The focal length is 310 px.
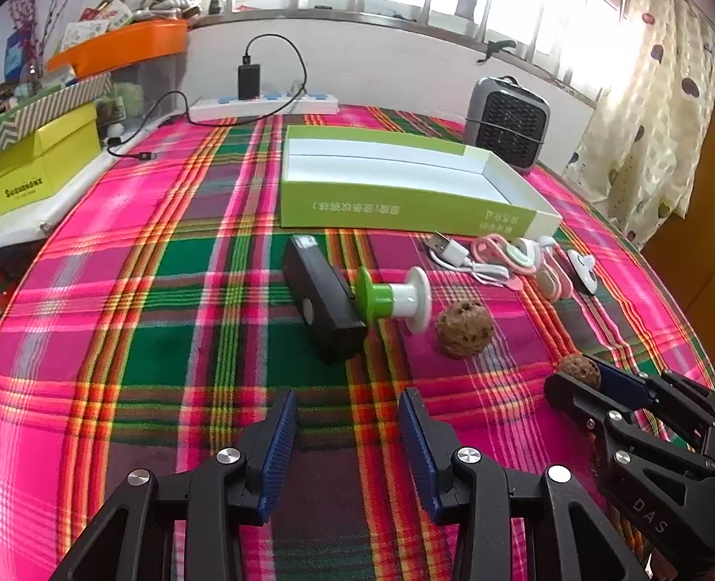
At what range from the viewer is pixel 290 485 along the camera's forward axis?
99 millimetres

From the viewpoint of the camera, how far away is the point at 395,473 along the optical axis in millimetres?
108

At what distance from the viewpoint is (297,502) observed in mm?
95

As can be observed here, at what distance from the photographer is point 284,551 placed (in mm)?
80

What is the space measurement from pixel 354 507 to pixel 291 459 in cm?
3.1

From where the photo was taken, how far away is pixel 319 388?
0.13m

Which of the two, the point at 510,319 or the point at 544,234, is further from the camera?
the point at 544,234

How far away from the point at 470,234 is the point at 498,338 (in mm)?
99

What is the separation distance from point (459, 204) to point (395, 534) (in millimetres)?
207

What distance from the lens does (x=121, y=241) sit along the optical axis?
18.2 centimetres

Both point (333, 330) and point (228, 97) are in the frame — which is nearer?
point (333, 330)

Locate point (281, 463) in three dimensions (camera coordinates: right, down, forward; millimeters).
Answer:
(-23, 53, 82)

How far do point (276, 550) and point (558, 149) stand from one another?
0.99 m

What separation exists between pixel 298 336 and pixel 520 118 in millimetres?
401

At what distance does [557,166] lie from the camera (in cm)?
72.3

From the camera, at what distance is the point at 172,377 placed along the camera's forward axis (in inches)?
4.78

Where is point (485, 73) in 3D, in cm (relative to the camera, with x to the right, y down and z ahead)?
(29.9, -51.2, 54.8)

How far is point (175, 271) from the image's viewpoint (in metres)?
0.17

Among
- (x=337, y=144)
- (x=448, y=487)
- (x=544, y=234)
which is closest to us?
(x=448, y=487)

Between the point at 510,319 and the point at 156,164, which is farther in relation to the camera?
the point at 156,164

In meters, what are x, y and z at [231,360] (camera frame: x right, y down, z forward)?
(-0.059, 0.032, 0.134)

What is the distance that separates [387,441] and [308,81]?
2.249ft

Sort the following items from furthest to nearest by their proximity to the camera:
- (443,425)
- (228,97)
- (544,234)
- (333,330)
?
(228,97) > (544,234) > (333,330) > (443,425)
